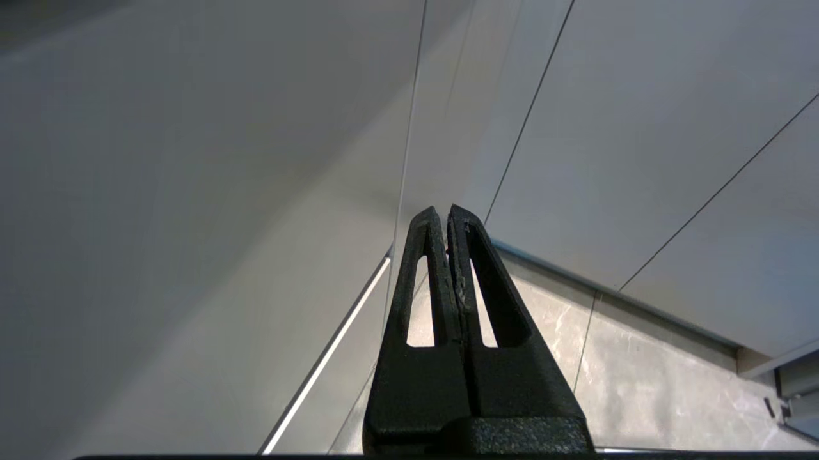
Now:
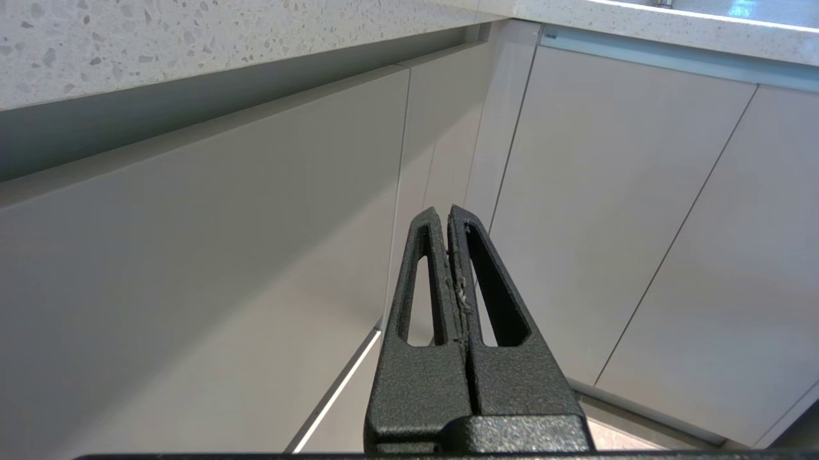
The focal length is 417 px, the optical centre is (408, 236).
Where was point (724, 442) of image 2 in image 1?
[740, 348]
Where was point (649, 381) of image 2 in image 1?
[680, 291]
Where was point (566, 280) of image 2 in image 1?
[609, 183]
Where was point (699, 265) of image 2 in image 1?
[785, 176]
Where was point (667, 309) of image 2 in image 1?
[725, 222]
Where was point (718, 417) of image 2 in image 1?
[747, 328]
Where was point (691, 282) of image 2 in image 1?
[768, 194]
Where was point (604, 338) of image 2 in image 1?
[640, 246]
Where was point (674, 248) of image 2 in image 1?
[759, 154]
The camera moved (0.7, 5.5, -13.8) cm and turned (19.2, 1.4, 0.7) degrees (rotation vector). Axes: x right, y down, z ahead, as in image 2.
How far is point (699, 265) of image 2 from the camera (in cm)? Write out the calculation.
In image 1: (785, 176)
Lens distortion: small
Without the rotation = (785, 176) rotated by (-19.2, -1.4, -0.7) degrees = (769, 312)
Parallax in x = 769 − 699 = 70 px
Pixels from centre = 769 − 408 = 361 px
Depth = (focal length × move right − pixels from centre × move ahead) ÷ parallax = (417 × 0.7 − 361 × (-13.8)) ÷ 70 = (291.9 − (-4981.8)) ÷ 70 = 5273.7 ÷ 70 = 75.3 cm
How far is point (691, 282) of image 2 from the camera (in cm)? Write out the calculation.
In image 1: (768, 194)
Lens distortion: small
Without the rotation = (768, 194) rotated by (-19.2, -1.4, -0.7) degrees = (758, 331)
Parallax in x = 758 − 691 = 67 px
Pixels from centre = 758 − 408 = 350 px
Depth = (focal length × move right − pixels from centre × move ahead) ÷ parallax = (417 × 0.7 − 350 × (-13.8)) ÷ 67 = (291.9 − (-4830)) ÷ 67 = 5121.9 ÷ 67 = 76.4 cm
